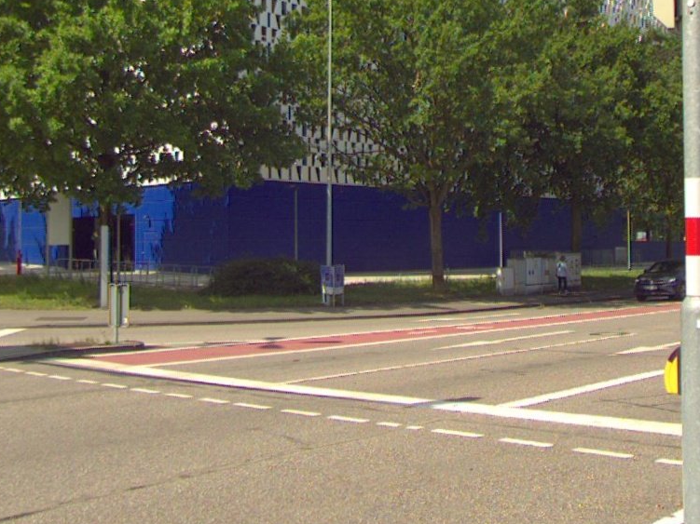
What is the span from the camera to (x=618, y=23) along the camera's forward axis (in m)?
39.8

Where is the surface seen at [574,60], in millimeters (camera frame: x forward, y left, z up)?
(37318, -9146, 7910)

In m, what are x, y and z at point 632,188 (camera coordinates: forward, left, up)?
(50.51, -15.40, 3.90)

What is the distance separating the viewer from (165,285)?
3356 cm

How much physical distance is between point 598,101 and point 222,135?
13552mm

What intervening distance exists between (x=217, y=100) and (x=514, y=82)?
10.5 m

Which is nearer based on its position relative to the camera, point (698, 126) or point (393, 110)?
point (393, 110)

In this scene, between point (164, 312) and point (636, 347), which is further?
point (164, 312)

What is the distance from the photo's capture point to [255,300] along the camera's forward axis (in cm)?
2758

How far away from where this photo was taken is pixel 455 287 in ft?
114

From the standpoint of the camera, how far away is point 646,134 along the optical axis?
3840cm

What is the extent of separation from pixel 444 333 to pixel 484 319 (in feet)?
11.3

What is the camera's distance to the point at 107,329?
1680 centimetres

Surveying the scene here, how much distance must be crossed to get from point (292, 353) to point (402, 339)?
9.75 feet

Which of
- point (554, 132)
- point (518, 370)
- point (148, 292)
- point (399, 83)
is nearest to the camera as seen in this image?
point (518, 370)

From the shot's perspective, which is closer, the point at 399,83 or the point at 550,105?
the point at 399,83

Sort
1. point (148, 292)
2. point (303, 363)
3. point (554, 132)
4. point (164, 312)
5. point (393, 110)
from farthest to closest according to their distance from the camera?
point (554, 132), point (393, 110), point (148, 292), point (164, 312), point (303, 363)

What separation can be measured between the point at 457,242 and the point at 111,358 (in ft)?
154

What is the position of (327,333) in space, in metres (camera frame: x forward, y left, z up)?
(17.65, 0.43, -1.31)

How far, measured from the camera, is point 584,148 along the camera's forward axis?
121 feet

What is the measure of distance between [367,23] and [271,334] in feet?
52.5

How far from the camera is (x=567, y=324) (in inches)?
753

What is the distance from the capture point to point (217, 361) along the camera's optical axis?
13002 mm
